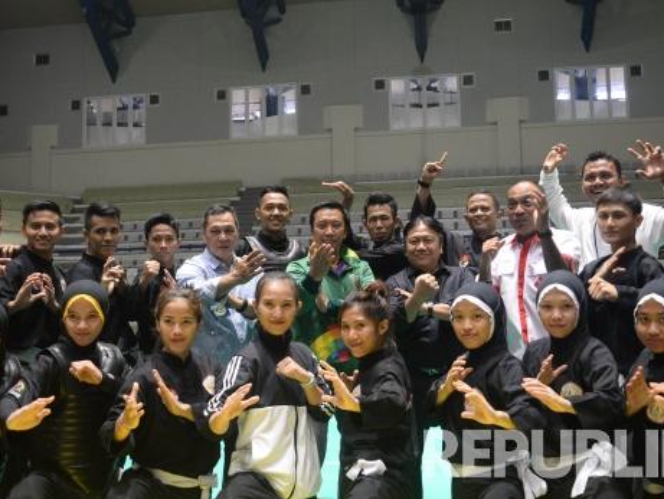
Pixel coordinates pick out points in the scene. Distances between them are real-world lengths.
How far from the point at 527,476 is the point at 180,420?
191 cm

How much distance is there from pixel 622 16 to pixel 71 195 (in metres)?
16.0

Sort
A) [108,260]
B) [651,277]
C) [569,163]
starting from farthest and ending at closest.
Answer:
[569,163], [108,260], [651,277]

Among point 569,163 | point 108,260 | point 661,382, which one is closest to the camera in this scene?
point 661,382

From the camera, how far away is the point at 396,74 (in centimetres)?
2000

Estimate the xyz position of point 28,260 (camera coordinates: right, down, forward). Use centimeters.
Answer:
(-216, 8, 513)

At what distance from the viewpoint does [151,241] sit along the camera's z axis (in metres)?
5.59

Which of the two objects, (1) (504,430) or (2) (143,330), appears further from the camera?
(2) (143,330)

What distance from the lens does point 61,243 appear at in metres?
17.8

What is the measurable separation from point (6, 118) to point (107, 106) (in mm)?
3098

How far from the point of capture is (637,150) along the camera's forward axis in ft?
21.5

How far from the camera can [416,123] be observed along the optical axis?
20.0 m

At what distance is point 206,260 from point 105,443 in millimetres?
1881

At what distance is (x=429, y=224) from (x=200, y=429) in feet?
7.12

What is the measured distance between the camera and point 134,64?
20988 millimetres

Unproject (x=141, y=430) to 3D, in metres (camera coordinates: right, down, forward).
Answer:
(-1.06, 1.01, 3.99)

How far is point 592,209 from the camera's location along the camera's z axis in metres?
6.09

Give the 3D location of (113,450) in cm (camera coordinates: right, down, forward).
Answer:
(-118, 108, 386)

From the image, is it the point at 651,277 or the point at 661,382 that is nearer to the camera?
the point at 661,382

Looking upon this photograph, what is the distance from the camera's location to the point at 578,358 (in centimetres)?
374

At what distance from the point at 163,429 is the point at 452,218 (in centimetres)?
1428

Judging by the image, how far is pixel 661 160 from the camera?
5.35m

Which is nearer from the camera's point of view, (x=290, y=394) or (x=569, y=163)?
(x=290, y=394)
